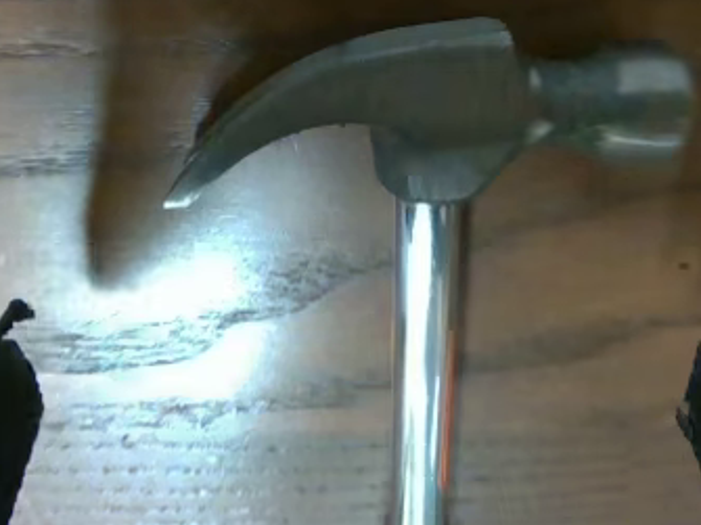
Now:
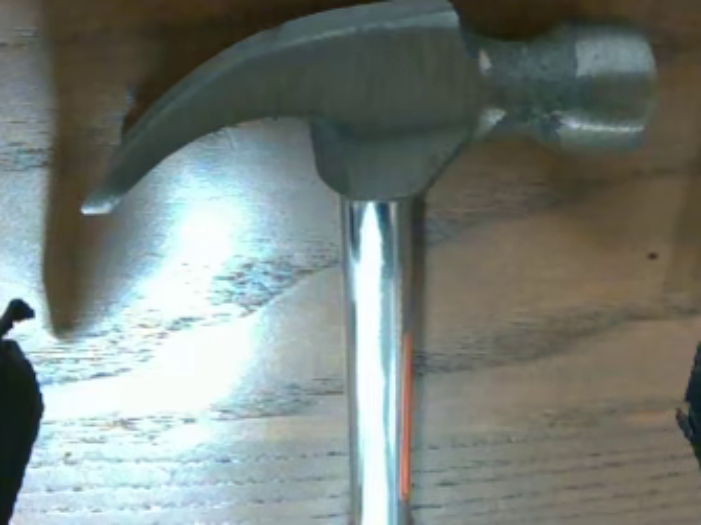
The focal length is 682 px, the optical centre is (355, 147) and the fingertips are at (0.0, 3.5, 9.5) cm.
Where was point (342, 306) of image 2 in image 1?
[392, 303]
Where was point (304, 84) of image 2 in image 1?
[370, 95]
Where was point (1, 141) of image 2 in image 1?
[83, 140]
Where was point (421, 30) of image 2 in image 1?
[477, 49]
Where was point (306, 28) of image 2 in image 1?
[372, 44]
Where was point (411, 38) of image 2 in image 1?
[468, 56]
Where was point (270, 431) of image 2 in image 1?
[315, 423]
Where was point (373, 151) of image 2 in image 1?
[429, 158]
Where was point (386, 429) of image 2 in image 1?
[428, 424]
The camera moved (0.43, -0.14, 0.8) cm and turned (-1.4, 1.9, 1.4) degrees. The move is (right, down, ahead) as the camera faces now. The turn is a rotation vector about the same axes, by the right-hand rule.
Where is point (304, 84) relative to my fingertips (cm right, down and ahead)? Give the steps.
Match in image 1: (370, 95)
Lens distortion: small
With the camera's turn undone = (370, 95) rotated by (1.4, -1.9, -1.4) degrees = (346, 78)
Parallax in x = 346 - 304 = 42 px
Pixels from centre = 346 - 355 = -9 px
Depth = (focal length * move right - pixels from centre * move ahead) / parallax = (682 * 0.43 - (-9) * 0.8) / 42 = (293.26 - (-7.2)) / 42 = 300.46 / 42 = 7.2 cm
Right of the camera = (x - centre x) * depth / focal length = (304 - 355) * 7.2 / 682 = -0.5 cm
Down from the camera = (y - centre y) * depth / focal length = (84 - 147) * 7.2 / 682 = -0.7 cm
From the fingertips = (right, down, depth) - fingertips = (-0.5, -0.7, 7.2) - (0.0, 3.5, 9.5) = (-0.5, -4.2, -2.3) cm
Would closing now pinch that exact spot? no
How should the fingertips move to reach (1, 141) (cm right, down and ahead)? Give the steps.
Match in image 1: (83, 140)
Lens distortion: small
With the camera's turn undone = (83, 140) rotated by (1.4, -1.9, -1.4) degrees = (56, 130)
Parallax in x = 56 - 1 = 55 px
Pixels from centre = 56 - 355 = -299 px
Depth = (focal length * move right - pixels from centre * move ahead) / parallax = (682 * 0.43 - (-299) * 0.8) / 55 = (293.26 - (-239.2)) / 55 = 532.46 / 55 = 9.7 cm
Right of the camera = (x - centre x) * depth / focal length = (1 - 355) * 9.7 / 682 = -5.0 cm
Down from the camera = (y - centre y) * depth / focal length = (141 - 147) * 9.7 / 682 = -0.1 cm
From the fingertips = (right, down, depth) - fingertips = (-5.0, -0.1, 9.7) - (0.0, 3.5, 9.5) = (-5.0, -3.6, 0.2) cm
Would closing now pinch that exact spot? no
